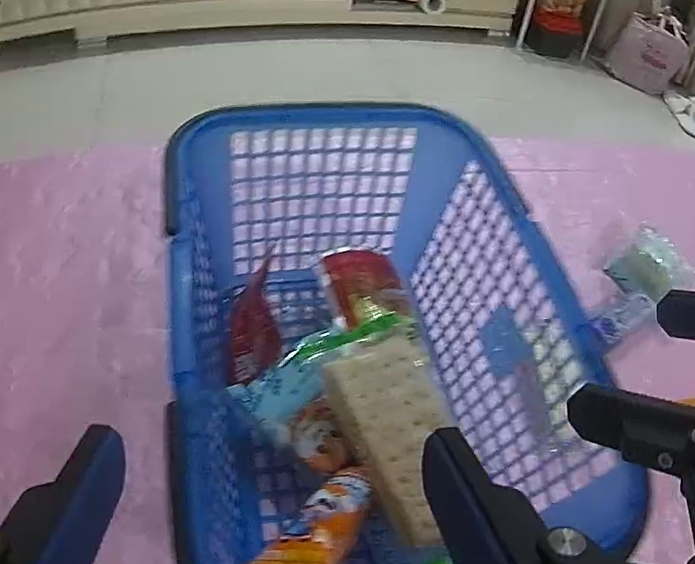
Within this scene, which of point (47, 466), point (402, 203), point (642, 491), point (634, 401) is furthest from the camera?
point (402, 203)

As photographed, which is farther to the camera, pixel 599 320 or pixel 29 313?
pixel 599 320

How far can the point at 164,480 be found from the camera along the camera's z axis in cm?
26.7

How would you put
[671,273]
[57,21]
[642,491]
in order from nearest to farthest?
[642,491] < [671,273] < [57,21]

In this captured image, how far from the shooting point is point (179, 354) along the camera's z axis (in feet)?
0.604

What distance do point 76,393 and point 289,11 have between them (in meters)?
1.398

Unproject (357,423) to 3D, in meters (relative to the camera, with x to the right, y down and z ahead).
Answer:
(0.006, 0.066, 0.249)

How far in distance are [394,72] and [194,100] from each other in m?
0.550

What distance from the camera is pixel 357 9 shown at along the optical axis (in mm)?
1459

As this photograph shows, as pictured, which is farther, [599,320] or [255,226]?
[599,320]

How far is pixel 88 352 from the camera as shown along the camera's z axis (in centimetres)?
30.7

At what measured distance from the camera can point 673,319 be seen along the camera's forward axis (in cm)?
17.5

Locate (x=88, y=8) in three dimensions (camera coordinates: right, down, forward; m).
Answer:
(-0.675, -0.755, 1.215)

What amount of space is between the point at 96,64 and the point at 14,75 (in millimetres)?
243

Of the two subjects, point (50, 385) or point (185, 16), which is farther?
point (185, 16)

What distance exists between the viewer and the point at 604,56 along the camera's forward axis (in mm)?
1700

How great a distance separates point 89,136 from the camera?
107.7cm

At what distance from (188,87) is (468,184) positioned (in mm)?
1118

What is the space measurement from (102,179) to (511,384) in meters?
0.342

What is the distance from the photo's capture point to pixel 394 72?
1401 mm

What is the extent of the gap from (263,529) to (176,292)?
0.459 feet

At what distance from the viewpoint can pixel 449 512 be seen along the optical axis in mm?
98

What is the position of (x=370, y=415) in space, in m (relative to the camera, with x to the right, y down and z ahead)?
(0.012, 0.063, 0.254)
